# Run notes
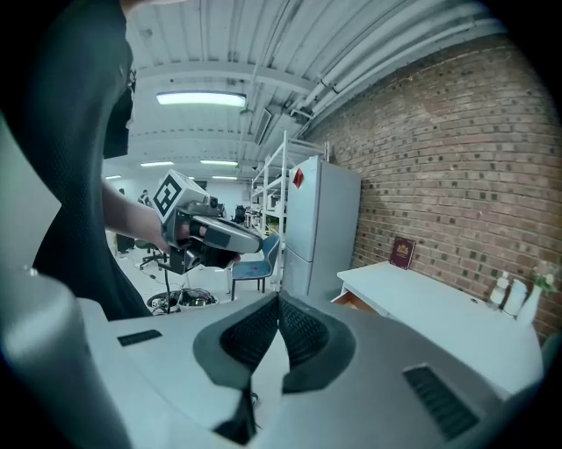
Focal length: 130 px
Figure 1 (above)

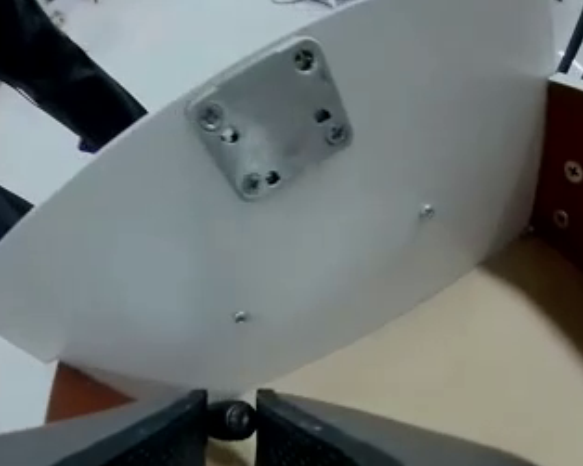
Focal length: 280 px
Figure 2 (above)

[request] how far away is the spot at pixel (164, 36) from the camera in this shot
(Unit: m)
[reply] roughly 1.32 m
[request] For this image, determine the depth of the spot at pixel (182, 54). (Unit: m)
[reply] roughly 1.16 m
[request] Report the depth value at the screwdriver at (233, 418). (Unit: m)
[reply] roughly 0.09 m
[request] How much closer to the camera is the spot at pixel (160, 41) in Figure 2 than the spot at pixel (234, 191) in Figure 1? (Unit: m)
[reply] 3.48 m
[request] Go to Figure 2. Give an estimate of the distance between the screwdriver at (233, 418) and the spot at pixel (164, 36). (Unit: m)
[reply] roughly 1.84 m
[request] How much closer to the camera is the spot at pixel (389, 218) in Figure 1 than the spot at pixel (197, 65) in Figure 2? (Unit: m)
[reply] 0.16 m
